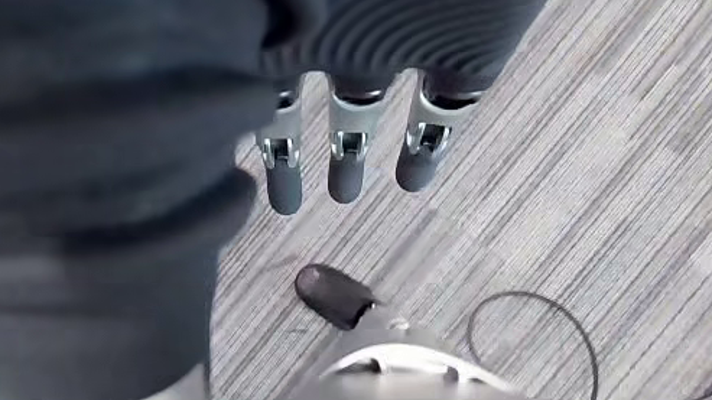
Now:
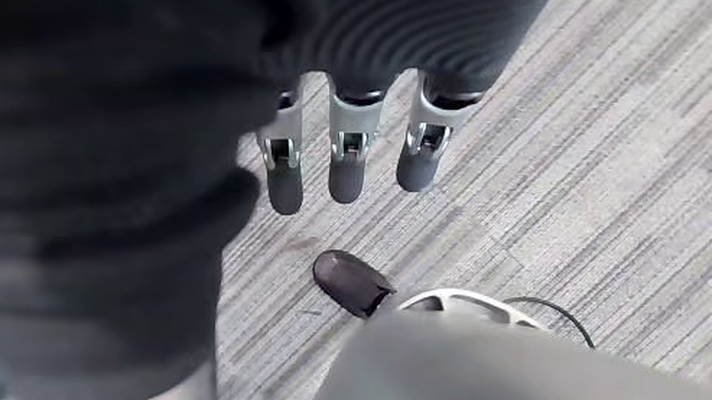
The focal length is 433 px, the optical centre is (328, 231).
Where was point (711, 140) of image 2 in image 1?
[672, 120]
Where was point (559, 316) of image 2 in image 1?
[547, 308]
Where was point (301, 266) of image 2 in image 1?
[282, 285]
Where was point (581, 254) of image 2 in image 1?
[560, 244]
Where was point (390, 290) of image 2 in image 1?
[373, 300]
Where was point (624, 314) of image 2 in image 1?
[612, 297]
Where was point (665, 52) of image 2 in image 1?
[614, 40]
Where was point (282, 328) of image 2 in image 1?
[269, 350]
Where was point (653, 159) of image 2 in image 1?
[618, 143]
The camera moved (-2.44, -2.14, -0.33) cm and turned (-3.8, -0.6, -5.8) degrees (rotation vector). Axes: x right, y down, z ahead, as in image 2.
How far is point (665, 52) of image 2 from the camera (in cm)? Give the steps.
Match in image 1: (614, 40)
Lens distortion: small
Corrected for the turn = (614, 40) rotated by (3.8, 0.6, 5.8) degrees = (649, 35)
Shift in y = 35 − 52 = -17 px
Pixels from centre = 35 − 231 = -196 px
Depth = (focal length × move down − pixels from centre × move ahead) ÷ shift = (433 × (-2.14) − (-196) × (-0.33)) ÷ (-17) = (-926.62 − 64.68) ÷ (-17) = -991.3 ÷ (-17) = 58.3 cm
